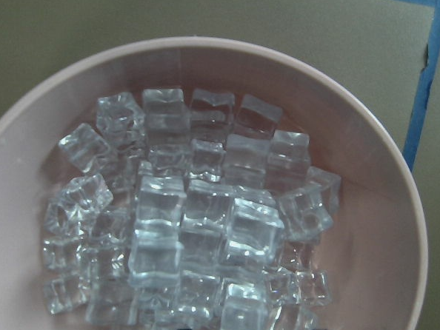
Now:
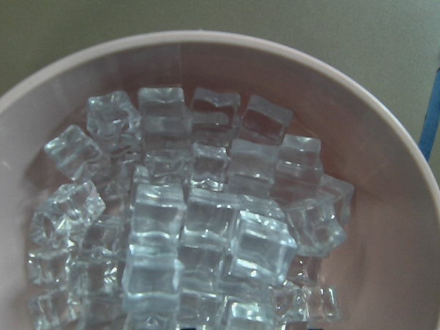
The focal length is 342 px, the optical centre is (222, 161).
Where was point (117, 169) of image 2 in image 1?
[123, 164]
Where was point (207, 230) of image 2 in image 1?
[205, 218]
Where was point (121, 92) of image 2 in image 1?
[126, 93]
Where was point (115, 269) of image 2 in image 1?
[122, 256]
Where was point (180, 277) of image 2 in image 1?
[181, 257]
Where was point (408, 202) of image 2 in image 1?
[386, 188]
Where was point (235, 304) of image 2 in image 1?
[231, 285]
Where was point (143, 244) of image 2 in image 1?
[147, 230]
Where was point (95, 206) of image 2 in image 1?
[103, 197]
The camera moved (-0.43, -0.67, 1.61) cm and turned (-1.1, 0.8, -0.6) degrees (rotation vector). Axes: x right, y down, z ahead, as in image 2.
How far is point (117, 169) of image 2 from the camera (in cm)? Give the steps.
In image 1: (123, 164)
Lens distortion: small
With the camera's turn undone = (123, 164) rotated by (1.1, -0.8, 0.6) degrees = (118, 156)
Shift in y = 156 - 169 = -13 px
Pixels from centre = 156 - 161 = -5 px
Depth = (focal length * move down - pixels from centre * move ahead) / shift = (342 * (-0.67) - (-5) * 1.61) / (-13) = (-229.14 - (-8.05)) / (-13) = -221.09 / (-13) = 17.0 cm
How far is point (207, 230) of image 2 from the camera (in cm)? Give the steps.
In image 1: (205, 218)
Lens distortion: small
With the camera's turn undone = (205, 218) rotated by (1.1, -0.8, 0.6) degrees = (200, 211)
Shift in y = 211 - 230 = -19 px
Pixels from centre = 211 - 161 = 50 px
Depth = (focal length * move down - pixels from centre * move ahead) / shift = (342 * (-0.67) - 50 * 1.61) / (-19) = (-229.14 - 80.5) / (-19) = -309.64 / (-19) = 16.3 cm
